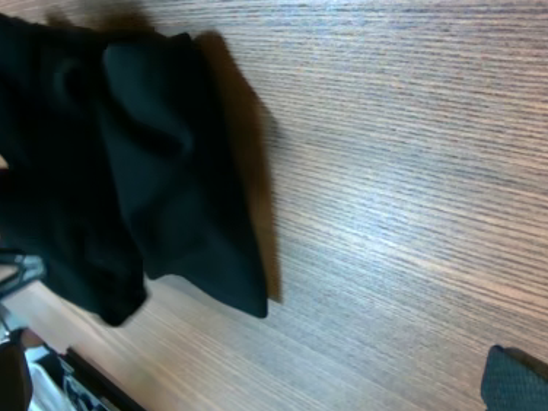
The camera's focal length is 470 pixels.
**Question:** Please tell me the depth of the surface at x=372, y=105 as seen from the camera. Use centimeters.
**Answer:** Roughly 18 cm from the viewpoint.

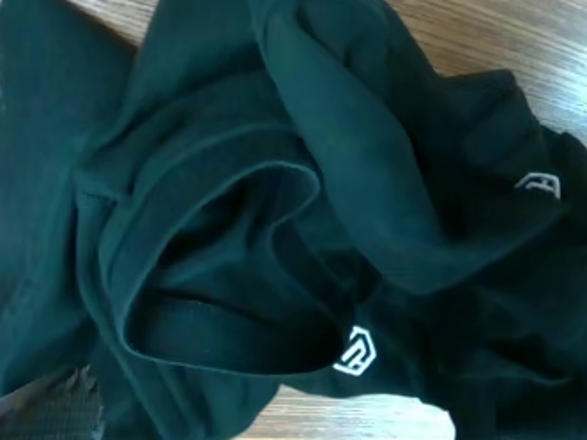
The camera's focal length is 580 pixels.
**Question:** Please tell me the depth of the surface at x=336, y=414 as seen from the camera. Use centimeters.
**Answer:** Roughly 31 cm from the viewpoint.

